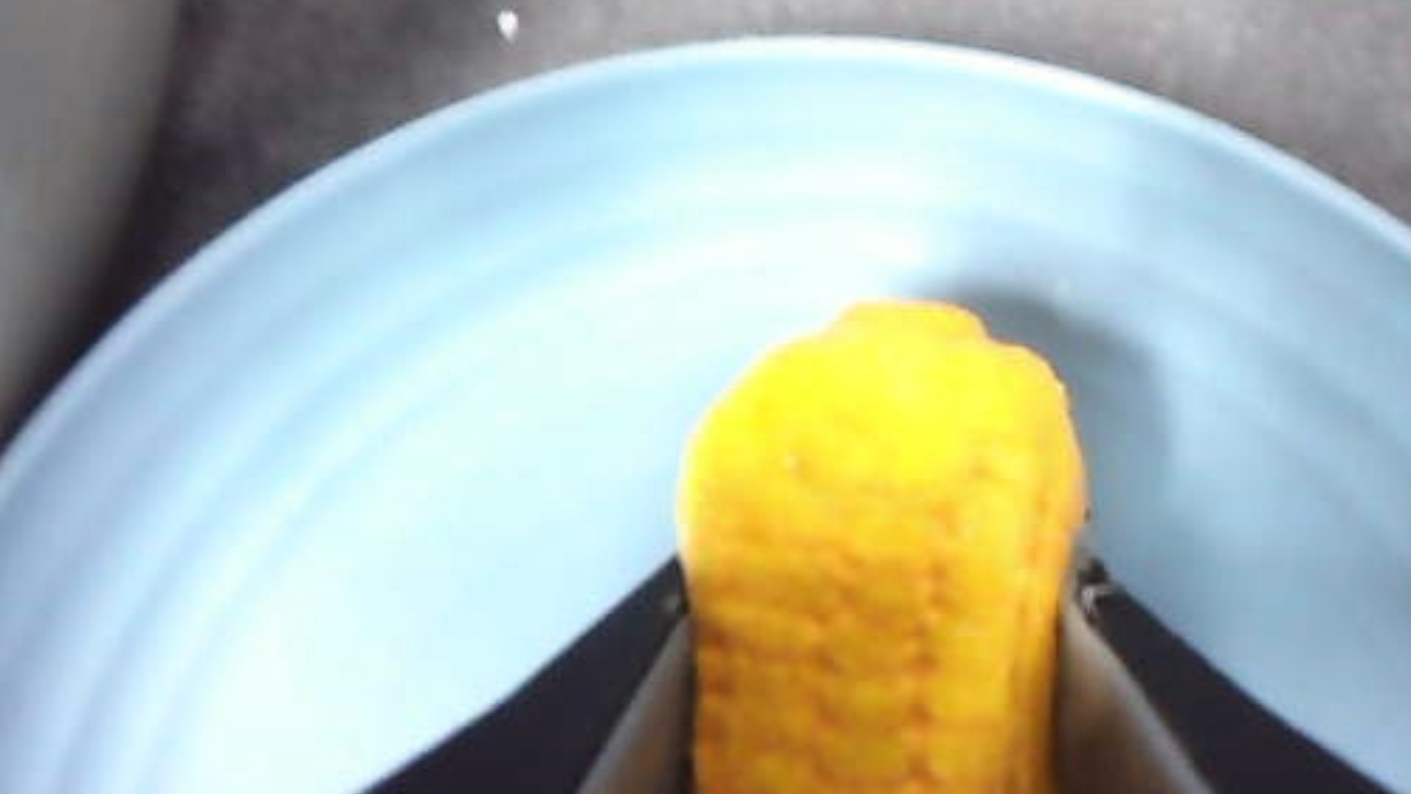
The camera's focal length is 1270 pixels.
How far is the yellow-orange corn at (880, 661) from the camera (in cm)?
11.5
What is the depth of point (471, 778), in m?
0.084
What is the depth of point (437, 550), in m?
0.153
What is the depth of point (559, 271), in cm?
15.4
